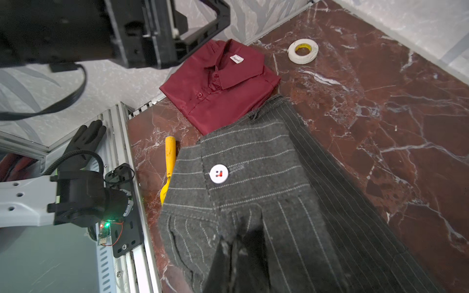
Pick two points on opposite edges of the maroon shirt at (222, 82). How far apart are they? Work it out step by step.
True span ≈ 25.0 cm
Edge pixels: (186, 117), (257, 51)
Span in the image = √((257 - 186)² + (117 - 51)²) = 97 px
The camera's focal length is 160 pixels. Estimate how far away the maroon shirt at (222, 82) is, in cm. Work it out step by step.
Distance from the camera = focal length × true span / span in the image = 160 × 25.0 / 97 = 41.2 cm
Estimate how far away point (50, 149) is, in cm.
54.6
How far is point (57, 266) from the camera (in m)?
0.390
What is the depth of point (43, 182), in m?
0.261
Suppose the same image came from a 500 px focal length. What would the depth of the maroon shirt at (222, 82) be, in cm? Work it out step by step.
Distance from the camera = focal length × true span / span in the image = 500 × 25.0 / 97 = 128.9 cm
